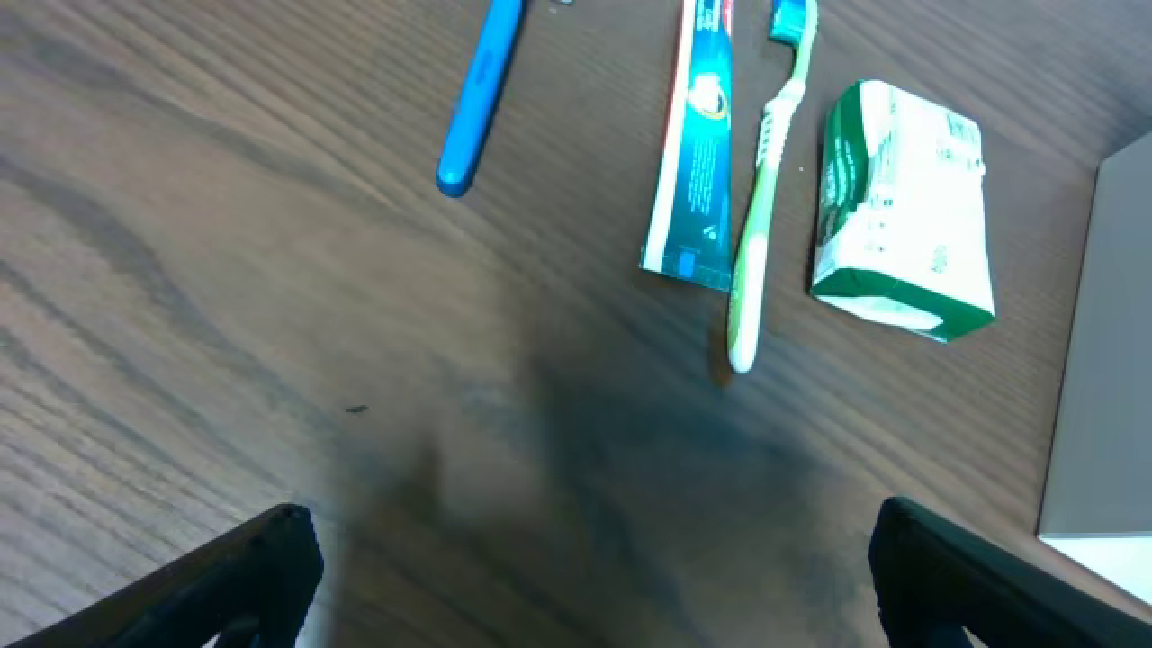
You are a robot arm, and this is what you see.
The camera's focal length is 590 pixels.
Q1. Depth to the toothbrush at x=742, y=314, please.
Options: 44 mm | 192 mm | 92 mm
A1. 192 mm

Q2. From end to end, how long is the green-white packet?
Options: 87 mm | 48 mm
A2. 87 mm

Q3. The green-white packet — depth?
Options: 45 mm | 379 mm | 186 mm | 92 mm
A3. 186 mm

